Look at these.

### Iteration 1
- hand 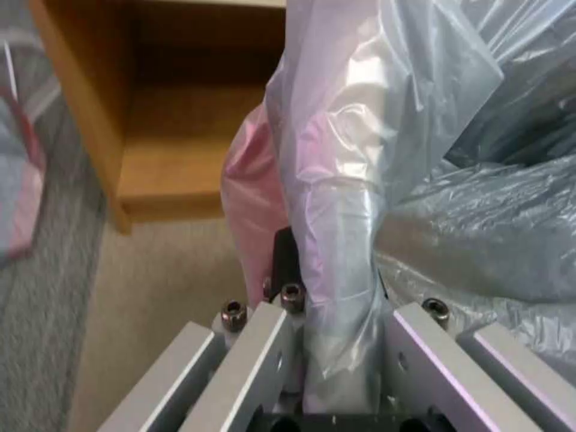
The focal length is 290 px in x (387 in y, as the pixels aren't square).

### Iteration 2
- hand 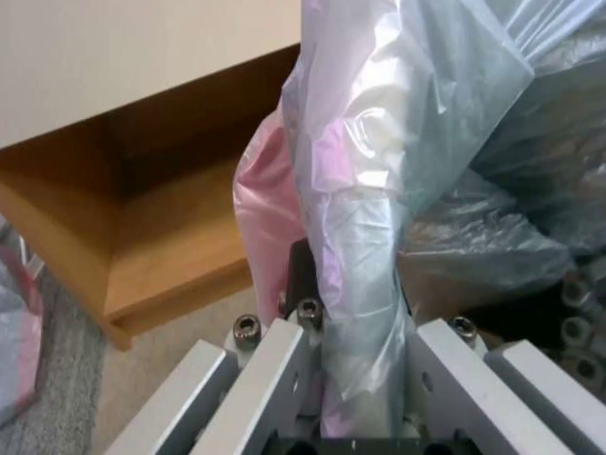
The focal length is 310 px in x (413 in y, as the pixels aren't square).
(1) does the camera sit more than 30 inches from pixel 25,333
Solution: no
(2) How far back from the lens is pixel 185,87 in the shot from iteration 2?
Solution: 24.0 inches
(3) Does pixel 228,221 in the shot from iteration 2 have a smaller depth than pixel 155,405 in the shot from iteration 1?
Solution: no
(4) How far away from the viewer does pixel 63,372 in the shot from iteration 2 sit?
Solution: 19.2 inches
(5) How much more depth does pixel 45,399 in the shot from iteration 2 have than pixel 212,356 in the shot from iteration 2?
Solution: 15.1 inches
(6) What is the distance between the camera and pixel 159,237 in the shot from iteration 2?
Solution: 20.2 inches
